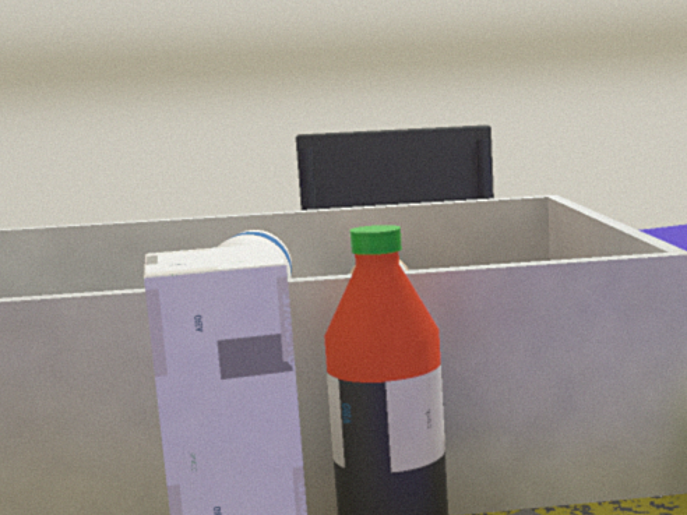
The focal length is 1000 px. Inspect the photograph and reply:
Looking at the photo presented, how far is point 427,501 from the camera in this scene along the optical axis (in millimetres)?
590

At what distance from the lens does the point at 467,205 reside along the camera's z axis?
1.03 metres

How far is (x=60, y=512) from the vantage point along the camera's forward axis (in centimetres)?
67.0

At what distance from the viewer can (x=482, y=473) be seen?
672 mm

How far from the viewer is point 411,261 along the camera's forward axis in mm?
1042

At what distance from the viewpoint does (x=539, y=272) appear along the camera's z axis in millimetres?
650

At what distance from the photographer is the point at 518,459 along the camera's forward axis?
67.1 centimetres
